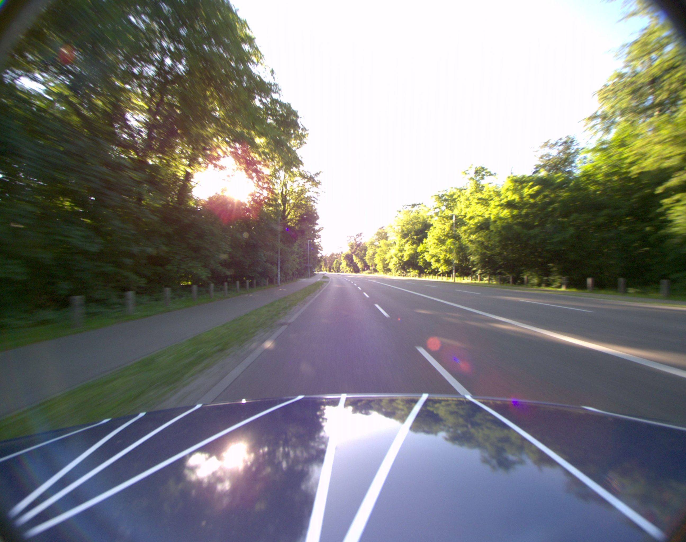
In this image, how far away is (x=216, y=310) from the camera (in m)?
10.5

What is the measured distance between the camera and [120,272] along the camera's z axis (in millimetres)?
10486

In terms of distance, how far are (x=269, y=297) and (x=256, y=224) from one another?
7182 mm

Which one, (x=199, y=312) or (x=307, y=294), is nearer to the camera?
(x=199, y=312)

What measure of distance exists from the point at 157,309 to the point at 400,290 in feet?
48.1

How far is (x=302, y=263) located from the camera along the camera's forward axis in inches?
1996

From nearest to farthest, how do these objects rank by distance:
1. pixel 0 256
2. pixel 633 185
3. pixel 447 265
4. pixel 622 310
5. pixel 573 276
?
pixel 0 256
pixel 622 310
pixel 573 276
pixel 633 185
pixel 447 265

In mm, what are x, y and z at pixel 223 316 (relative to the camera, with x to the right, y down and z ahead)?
(-4533, 1618, 9061)

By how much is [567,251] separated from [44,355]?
24.3 meters

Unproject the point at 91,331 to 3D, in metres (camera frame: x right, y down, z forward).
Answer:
(-6.95, 1.59, 6.62)

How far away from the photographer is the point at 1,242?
543 centimetres

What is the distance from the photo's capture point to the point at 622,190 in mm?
15279

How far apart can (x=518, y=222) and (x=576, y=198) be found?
3.28 metres

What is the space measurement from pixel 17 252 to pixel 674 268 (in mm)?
24841

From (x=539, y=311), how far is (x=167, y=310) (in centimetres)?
1388

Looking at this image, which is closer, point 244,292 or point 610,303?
point 610,303

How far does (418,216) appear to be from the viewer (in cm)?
4796

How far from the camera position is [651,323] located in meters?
6.32

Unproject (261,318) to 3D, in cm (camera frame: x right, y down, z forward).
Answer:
(-291, 158, 850)

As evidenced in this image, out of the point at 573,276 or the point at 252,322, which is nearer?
the point at 252,322

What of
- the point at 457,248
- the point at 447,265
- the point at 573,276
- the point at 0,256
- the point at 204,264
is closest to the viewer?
the point at 0,256

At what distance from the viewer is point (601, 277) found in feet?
89.4

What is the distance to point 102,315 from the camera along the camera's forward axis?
783 centimetres
